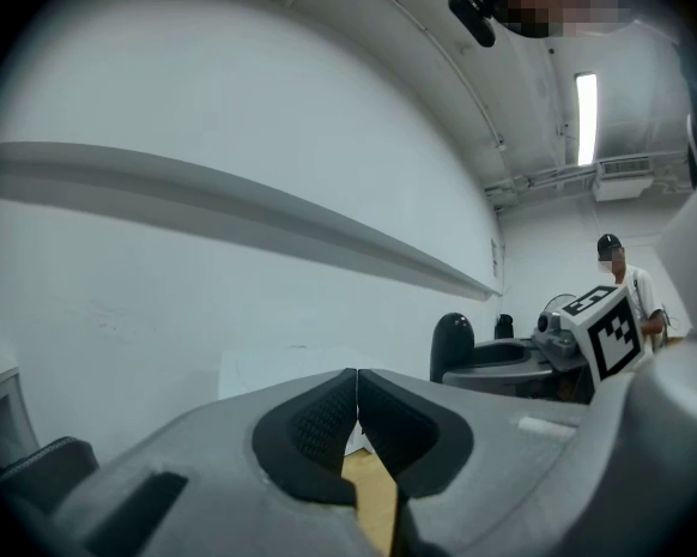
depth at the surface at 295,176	52 cm.
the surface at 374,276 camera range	91 cm.
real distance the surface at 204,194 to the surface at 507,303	394 cm.
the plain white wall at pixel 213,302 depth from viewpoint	50 cm.
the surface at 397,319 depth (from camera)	100 cm.
